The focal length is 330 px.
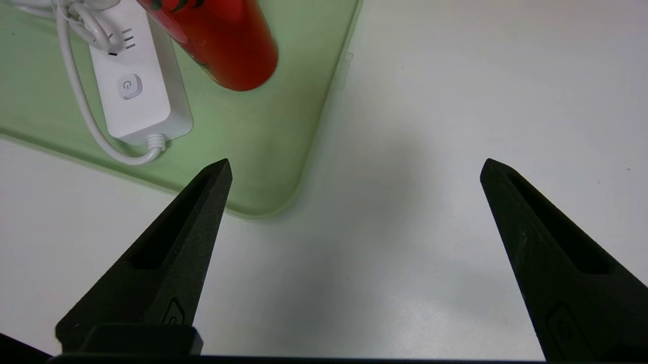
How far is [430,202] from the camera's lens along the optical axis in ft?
0.737

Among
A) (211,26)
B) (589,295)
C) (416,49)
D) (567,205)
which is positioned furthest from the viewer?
(416,49)

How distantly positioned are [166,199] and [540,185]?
0.875ft

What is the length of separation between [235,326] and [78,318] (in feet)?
0.600

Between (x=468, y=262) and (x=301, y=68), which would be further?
(x=301, y=68)

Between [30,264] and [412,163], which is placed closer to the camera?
[412,163]

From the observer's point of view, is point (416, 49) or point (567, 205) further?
point (416, 49)

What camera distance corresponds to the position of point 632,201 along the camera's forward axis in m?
0.210

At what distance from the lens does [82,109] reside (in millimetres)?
232

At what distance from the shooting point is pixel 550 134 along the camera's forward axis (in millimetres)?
222

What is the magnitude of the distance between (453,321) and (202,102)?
238mm

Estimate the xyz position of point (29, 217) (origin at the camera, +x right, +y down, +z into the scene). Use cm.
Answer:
(-23.7, 2.7, 25.9)

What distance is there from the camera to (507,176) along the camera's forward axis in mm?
101

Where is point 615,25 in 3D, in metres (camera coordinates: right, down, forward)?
(0.201, -0.111, 0.227)

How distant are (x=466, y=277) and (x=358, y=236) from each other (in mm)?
75

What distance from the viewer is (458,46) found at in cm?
23.8

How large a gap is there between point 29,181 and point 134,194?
0.094 meters

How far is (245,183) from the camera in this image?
240 millimetres

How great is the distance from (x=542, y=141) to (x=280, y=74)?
0.629ft

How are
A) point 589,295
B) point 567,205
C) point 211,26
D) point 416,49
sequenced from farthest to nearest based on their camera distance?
point 416,49 > point 567,205 > point 211,26 > point 589,295

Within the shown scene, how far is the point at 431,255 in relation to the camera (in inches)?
8.66

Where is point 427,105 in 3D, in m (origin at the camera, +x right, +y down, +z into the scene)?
(0.072, -0.056, 0.234)

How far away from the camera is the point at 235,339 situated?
22.7cm
